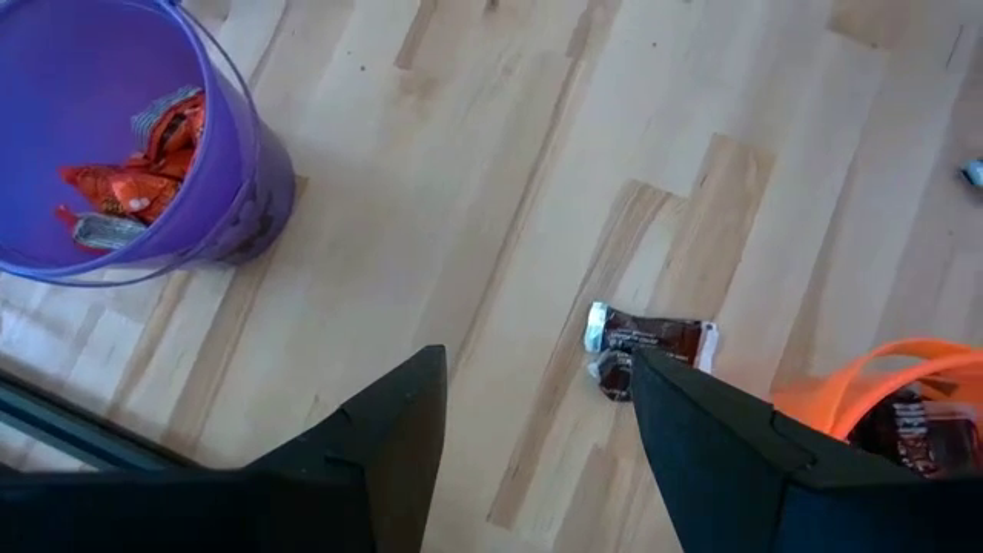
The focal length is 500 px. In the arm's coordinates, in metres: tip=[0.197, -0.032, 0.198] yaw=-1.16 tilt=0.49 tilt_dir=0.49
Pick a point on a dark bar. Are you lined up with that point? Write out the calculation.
Dark bar: pixel (39, 413)
Going straight down, the gripper lands at: (527, 355)
Gap right in the picture ≈ -0.316 m
Gap up in the picture ≈ -0.037 m
Picture right, in the arm's axes = (cos(yaw), sin(yaw)) = (cos(-1.16), sin(-1.16)) = (0.399, -0.917)
Picture up, in the arm's axes = (-sin(yaw), cos(yaw)) = (0.917, 0.399)
Move = gap right * picture right + gap up * picture up = -0.316 * (0.399, -0.917) + (-0.037) * (0.917, 0.399) = (-0.160, 0.275) m
New position = tip + move = (0.197, -0.032) + (-0.160, 0.275) = (0.037, 0.243) m
Length of the move = sqrt((-0.160)^2 + 0.275^2) = 0.318 m
Lined up (within 0.02 m)? 0.318 >= 0.02, so no
